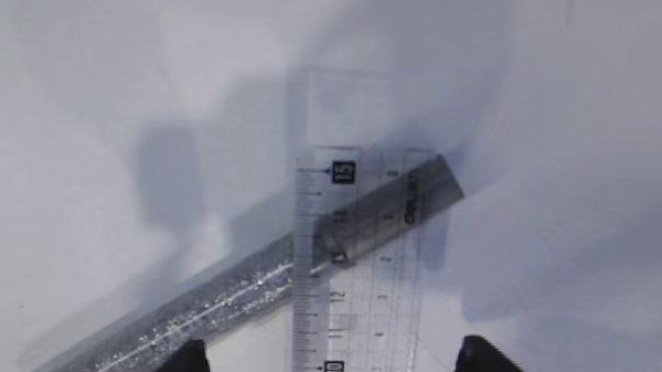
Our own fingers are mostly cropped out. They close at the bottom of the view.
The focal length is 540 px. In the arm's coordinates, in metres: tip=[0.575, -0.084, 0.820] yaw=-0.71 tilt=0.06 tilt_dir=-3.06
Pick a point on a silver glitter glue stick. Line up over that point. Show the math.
Silver glitter glue stick: at (191, 321)
Where the gripper would land: (332, 298)
Error right in the picture: about -0.036 m
Error up in the picture: about -0.006 m
Picture right, in the arm's axes = (cos(yaw), sin(yaw)) = (cos(-0.71), sin(-0.71)) = (0.758, -0.652)
Picture up, in the arm's axes = (-sin(yaw), cos(yaw)) = (0.652, 0.758)
Move = error right * picture right + error up * picture up = -0.036 * (0.758, -0.652) + (-0.006) * (0.652, 0.758) = (-0.031, 0.019) m
New position = tip + move = (0.575, -0.084) + (-0.031, 0.019) = (0.544, -0.065) m
Length of the move = sqrt((-0.031)^2 + 0.019^2) = 0.036 m
Lined up already (within 0.02 m)? 0.036 >= 0.02, so no
